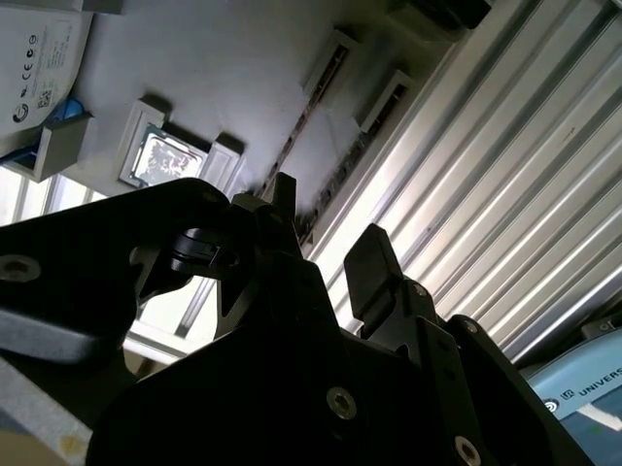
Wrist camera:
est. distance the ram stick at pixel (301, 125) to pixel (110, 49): 11.2 centimetres
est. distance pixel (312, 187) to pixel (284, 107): 5.2 centimetres
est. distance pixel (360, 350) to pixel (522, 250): 23.6 centimetres
